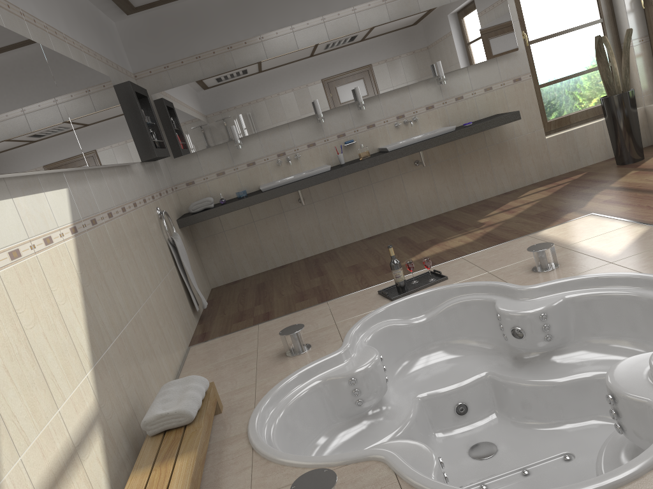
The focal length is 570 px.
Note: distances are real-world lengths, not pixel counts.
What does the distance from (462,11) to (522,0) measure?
0.77 metres

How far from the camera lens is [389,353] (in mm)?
3347

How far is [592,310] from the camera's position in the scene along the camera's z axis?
289 centimetres

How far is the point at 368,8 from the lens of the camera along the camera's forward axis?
5286 millimetres

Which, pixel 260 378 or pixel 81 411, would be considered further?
pixel 260 378

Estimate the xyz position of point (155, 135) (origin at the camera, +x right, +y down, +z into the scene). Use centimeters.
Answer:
(-142, -90, 469)

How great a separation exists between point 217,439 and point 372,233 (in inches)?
136

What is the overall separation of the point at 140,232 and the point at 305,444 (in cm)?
177

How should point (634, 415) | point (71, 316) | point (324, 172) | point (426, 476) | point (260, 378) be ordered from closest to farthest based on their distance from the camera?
1. point (426, 476)
2. point (634, 415)
3. point (71, 316)
4. point (260, 378)
5. point (324, 172)

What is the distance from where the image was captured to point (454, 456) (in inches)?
114

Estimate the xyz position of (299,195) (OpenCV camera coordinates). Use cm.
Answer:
(-25, -45, 525)

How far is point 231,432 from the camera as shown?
2487 millimetres

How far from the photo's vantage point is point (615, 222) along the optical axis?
3693 millimetres

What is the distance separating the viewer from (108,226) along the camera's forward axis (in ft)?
9.97

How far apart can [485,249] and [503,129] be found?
2090mm

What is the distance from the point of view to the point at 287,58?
17.1 ft

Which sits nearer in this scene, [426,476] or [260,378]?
[426,476]

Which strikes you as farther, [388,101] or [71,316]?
[388,101]

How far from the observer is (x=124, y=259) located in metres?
3.14

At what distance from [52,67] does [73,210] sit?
72 centimetres

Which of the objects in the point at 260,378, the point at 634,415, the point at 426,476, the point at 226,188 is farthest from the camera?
the point at 226,188

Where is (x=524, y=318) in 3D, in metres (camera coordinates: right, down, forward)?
(1.01, 0.38, 2.89)

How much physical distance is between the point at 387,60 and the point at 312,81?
73 centimetres
